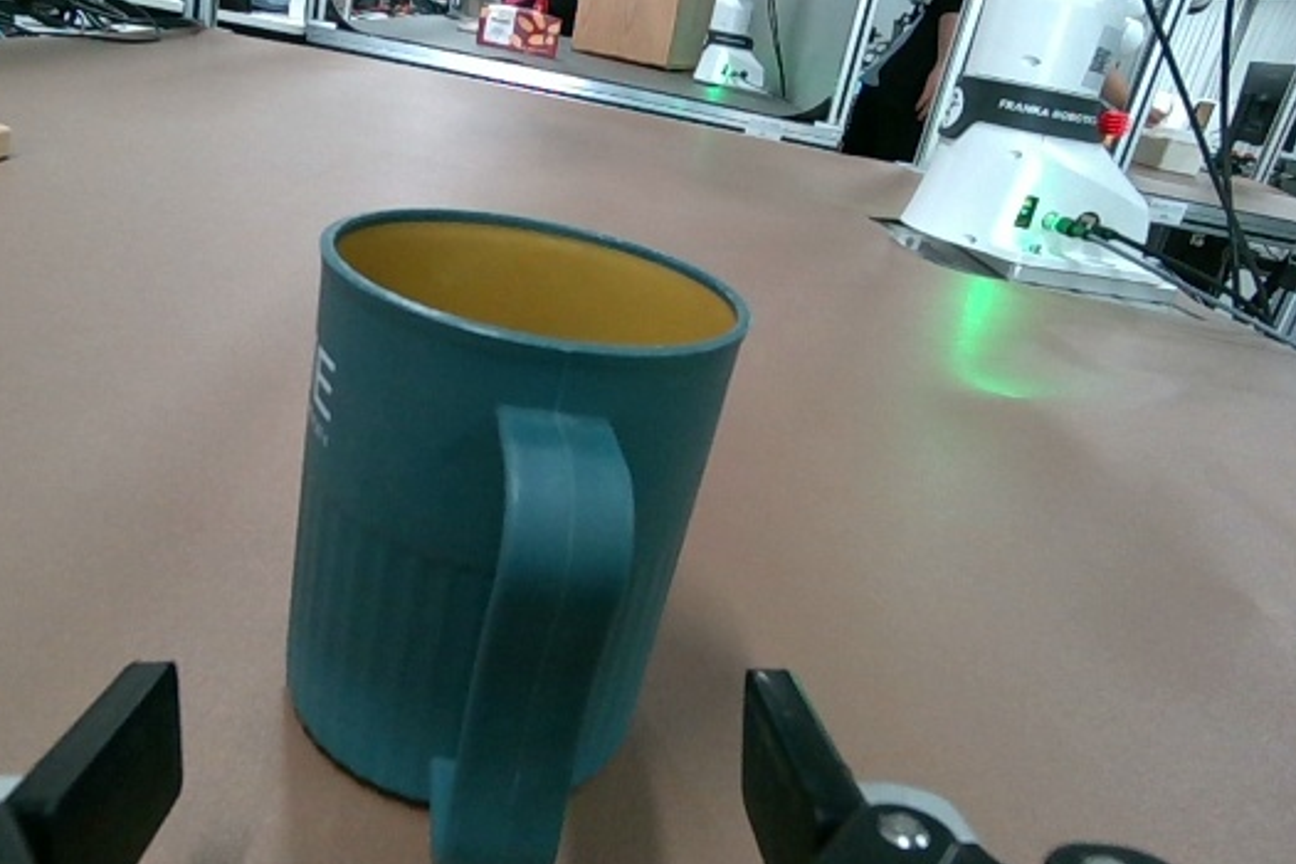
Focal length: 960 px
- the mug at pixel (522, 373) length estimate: 118 mm.
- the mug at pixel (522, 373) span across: 70 mm.
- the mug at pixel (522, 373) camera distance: 142 mm.
